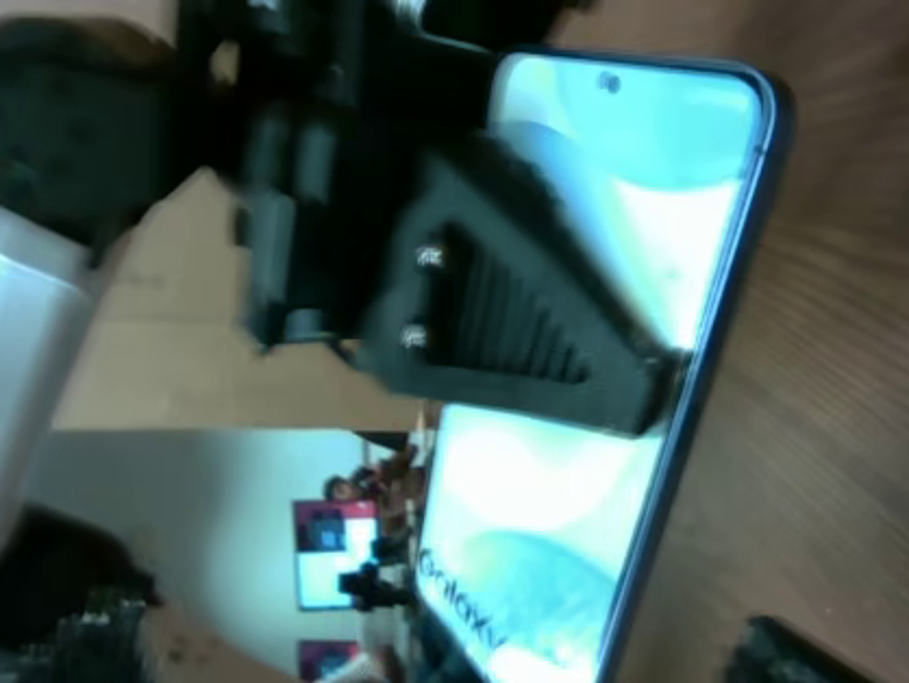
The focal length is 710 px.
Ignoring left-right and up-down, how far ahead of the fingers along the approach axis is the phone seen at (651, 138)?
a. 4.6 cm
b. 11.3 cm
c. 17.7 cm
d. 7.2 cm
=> d
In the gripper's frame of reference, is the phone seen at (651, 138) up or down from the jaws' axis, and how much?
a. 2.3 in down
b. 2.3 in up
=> b
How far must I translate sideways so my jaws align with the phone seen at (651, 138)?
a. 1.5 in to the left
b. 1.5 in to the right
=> b
